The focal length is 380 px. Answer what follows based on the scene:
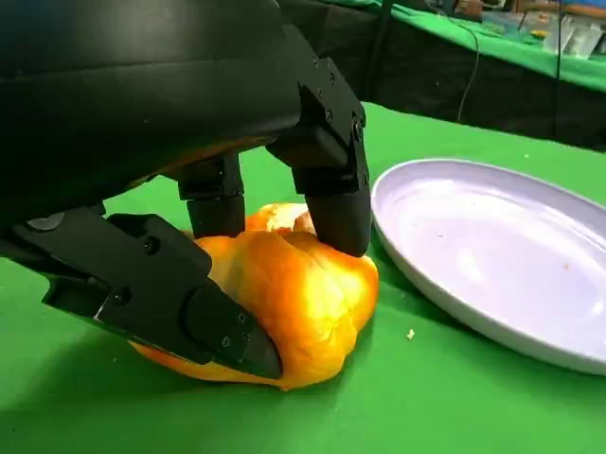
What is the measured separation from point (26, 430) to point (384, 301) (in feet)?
0.454

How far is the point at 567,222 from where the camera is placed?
265mm

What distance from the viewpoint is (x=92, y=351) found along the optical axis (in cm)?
13.2

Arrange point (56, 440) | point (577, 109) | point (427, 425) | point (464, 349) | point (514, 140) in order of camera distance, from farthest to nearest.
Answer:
1. point (577, 109)
2. point (514, 140)
3. point (464, 349)
4. point (427, 425)
5. point (56, 440)

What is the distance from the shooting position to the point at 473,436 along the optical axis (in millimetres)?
126

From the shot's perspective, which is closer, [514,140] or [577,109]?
[514,140]

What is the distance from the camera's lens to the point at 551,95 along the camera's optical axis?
2.705 ft

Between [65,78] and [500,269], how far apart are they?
0.219m

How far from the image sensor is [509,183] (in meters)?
0.286

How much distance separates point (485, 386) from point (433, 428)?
32mm

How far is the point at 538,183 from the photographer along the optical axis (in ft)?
0.931

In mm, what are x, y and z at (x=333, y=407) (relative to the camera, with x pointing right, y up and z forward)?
(9, -62, 127)

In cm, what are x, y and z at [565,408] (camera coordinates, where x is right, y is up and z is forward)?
(9.8, -6.9, 14.1)

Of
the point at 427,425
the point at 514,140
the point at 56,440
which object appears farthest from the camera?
the point at 514,140

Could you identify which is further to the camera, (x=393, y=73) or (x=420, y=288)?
(x=393, y=73)

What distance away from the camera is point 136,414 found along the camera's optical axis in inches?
4.54

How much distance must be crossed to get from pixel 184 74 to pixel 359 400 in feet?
0.384

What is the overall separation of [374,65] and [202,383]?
881mm

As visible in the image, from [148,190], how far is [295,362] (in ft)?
0.528

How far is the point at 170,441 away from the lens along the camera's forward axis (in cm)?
11.0

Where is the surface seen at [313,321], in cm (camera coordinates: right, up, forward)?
(0.2, -2.9, 11.6)

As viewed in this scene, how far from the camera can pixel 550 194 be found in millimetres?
280

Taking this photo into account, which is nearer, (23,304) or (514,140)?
(23,304)
